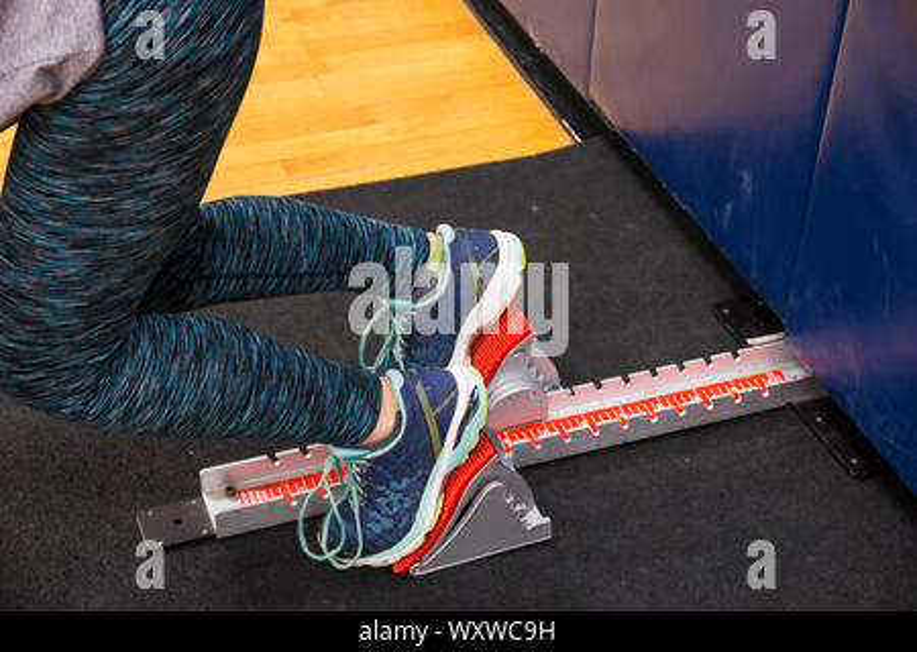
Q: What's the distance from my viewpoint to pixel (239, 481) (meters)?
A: 2.02
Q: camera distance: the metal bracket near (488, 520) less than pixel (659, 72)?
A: Yes.
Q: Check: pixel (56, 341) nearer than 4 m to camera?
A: Yes.
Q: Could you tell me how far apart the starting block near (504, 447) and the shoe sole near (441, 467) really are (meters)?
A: 0.19
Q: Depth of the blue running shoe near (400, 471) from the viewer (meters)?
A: 1.91
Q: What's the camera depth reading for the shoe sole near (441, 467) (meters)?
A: 1.91
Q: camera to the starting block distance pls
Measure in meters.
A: 2.09
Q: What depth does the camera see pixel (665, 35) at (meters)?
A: 2.33
